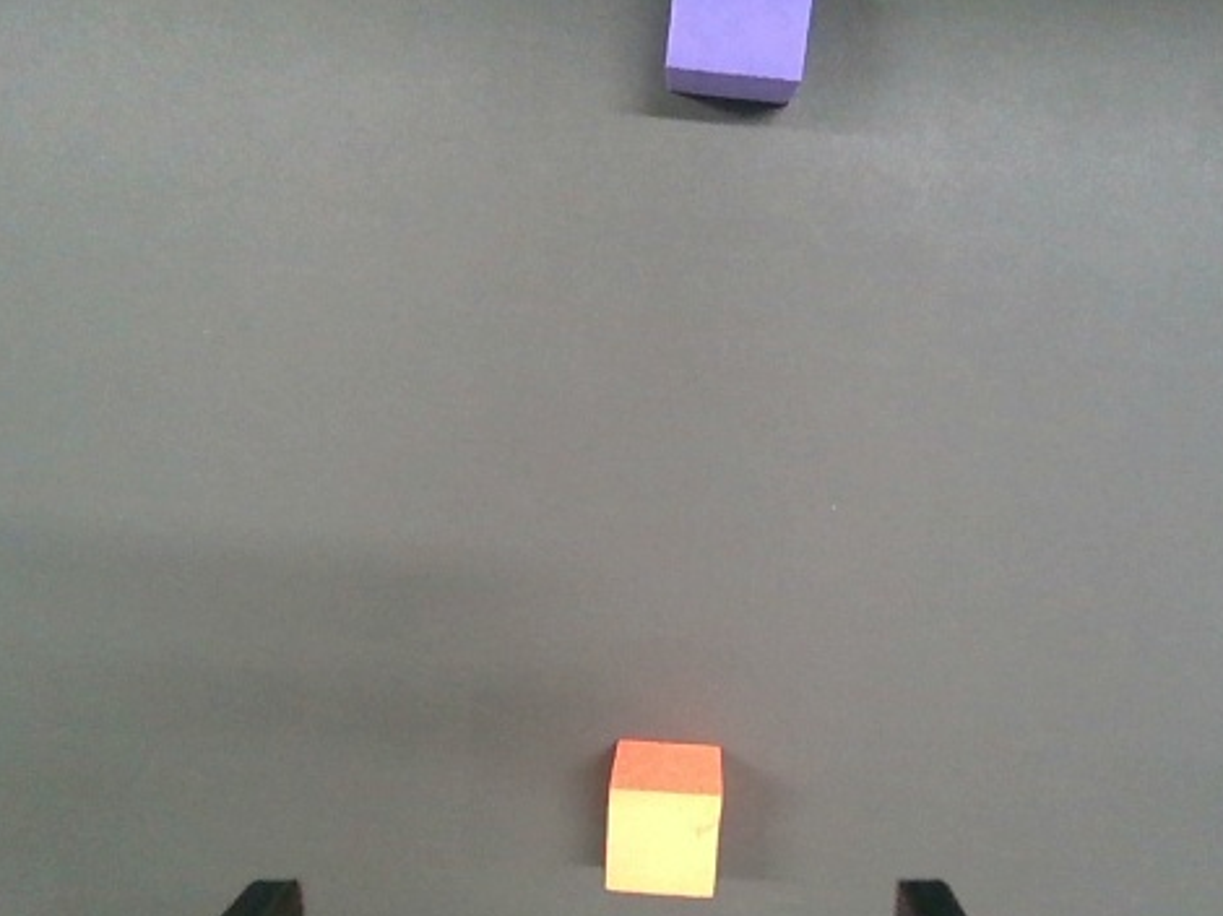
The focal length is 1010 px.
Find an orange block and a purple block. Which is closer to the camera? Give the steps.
Orange block: at (667, 784), depth ≈ 54.8 cm
Purple block: at (740, 9), depth ≈ 43.7 cm
Compare the depths: 43.7 < 54.8
Closer: purple block
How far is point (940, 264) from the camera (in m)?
0.515
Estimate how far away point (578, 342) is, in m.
0.533
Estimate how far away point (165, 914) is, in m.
0.634
